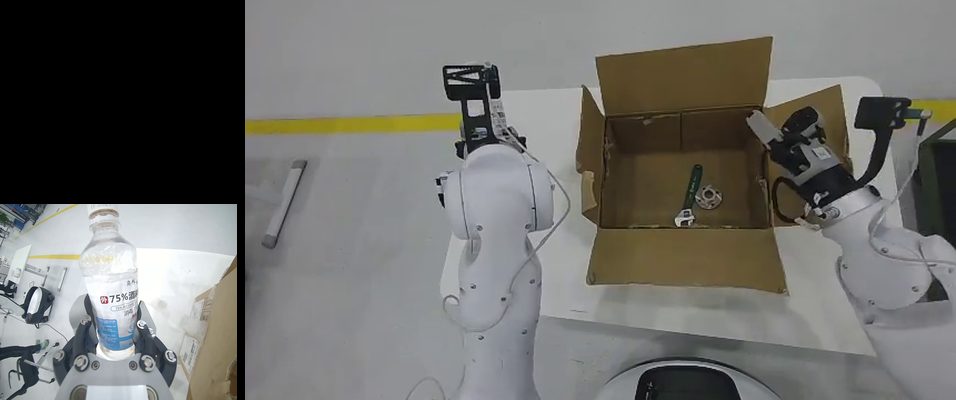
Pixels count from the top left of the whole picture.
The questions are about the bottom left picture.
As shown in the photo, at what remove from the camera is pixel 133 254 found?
0.287 ft

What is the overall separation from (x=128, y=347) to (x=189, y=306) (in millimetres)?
339

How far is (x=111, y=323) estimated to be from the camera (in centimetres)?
9.9

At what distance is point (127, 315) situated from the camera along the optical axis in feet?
0.322

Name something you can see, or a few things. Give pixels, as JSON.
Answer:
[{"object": "clear plastic bottle", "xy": [111, 274]}]

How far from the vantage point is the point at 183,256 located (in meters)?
0.353

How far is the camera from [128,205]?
125.2 centimetres

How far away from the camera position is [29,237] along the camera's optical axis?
297.1 centimetres

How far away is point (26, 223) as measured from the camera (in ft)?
11.649

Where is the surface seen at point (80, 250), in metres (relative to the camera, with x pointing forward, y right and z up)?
(1.564, -0.631, 0.937)

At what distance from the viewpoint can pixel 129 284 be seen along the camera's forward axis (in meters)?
0.090

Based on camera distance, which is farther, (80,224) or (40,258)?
(40,258)

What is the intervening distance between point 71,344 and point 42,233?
12.736ft

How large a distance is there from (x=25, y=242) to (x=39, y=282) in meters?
2.720

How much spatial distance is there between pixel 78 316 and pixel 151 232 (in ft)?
4.565

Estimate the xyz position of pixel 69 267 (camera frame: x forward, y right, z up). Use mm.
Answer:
(1636, -867, 670)

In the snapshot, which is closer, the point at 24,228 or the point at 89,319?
the point at 89,319

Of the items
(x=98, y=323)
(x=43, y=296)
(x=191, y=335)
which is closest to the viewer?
(x=98, y=323)
